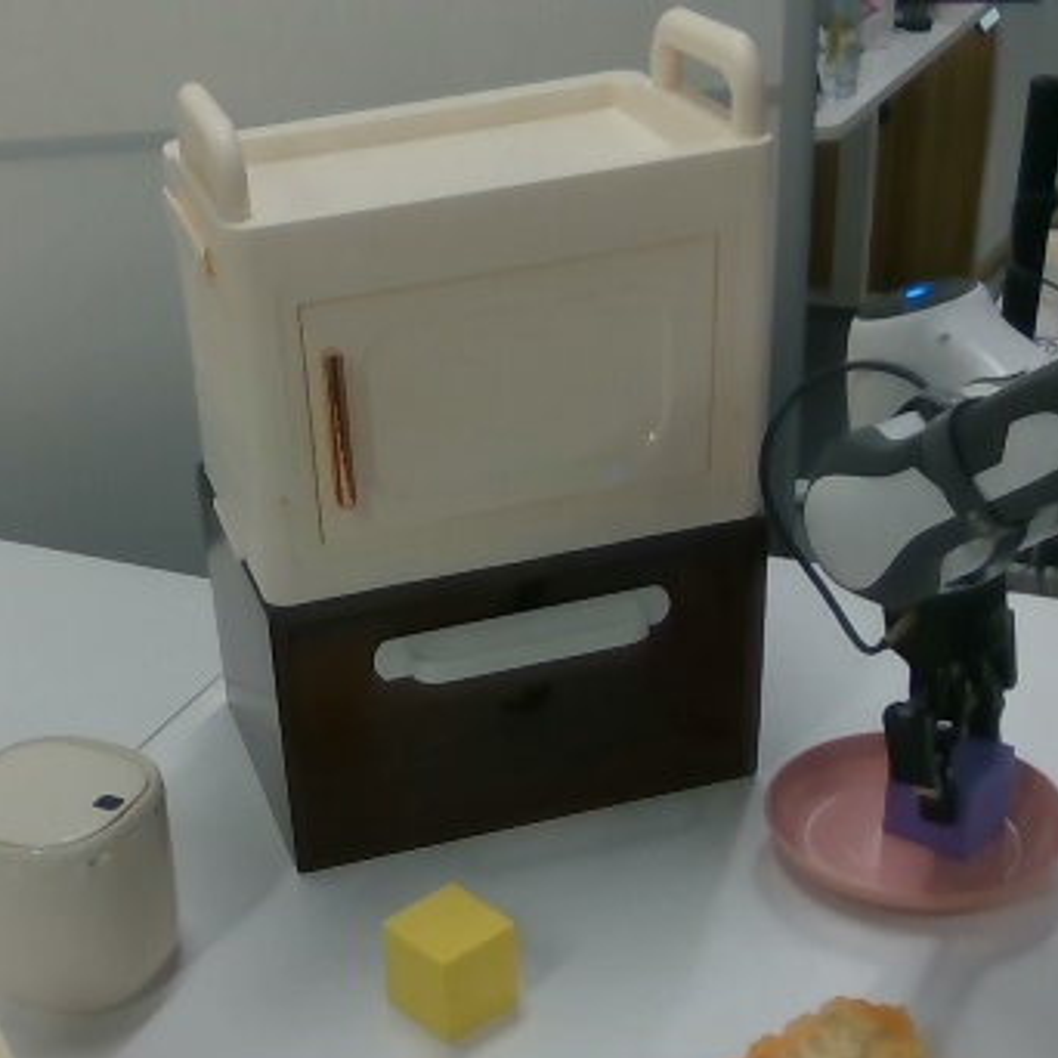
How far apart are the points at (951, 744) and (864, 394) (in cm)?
24.5
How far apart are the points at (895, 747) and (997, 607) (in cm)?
10.7
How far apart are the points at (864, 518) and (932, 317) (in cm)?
14.6
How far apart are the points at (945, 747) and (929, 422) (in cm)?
27.2
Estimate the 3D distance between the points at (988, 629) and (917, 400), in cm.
16.9
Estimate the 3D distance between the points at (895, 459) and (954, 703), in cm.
28.3
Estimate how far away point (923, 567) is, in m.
0.999
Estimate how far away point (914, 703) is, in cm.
119.0
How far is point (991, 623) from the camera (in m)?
1.172
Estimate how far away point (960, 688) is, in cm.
120.5
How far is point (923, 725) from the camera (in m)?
1.178
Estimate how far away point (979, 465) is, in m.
0.921
